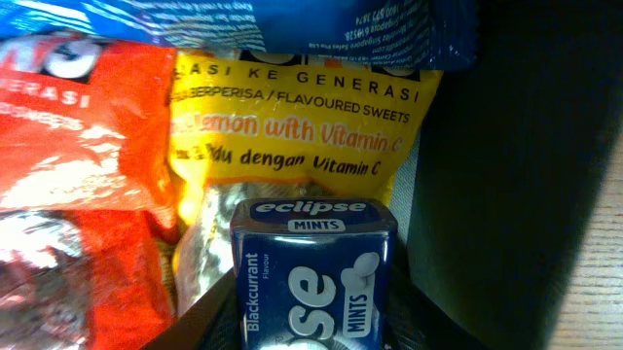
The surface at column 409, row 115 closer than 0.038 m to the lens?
no
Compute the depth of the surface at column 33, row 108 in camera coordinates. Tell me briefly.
It's roughly 0.080 m from the lens.
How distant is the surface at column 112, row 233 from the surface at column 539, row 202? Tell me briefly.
The distance is about 0.124 m.
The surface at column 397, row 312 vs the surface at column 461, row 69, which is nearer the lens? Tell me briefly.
The surface at column 397, row 312 is in front.
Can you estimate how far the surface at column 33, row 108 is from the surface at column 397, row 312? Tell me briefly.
Roughly 0.103 m in a straight line.
